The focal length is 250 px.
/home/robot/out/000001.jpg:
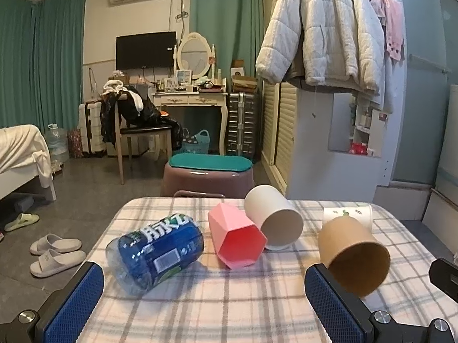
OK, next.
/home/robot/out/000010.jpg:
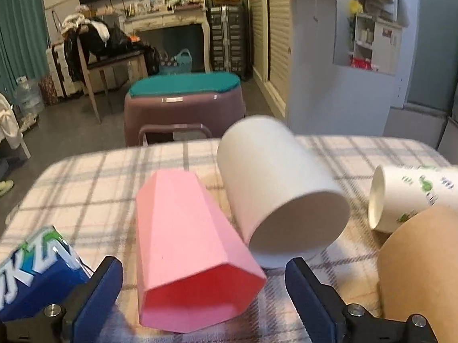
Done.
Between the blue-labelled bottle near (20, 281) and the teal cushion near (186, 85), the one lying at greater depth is the teal cushion.
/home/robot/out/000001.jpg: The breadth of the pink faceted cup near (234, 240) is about 0.059 m.
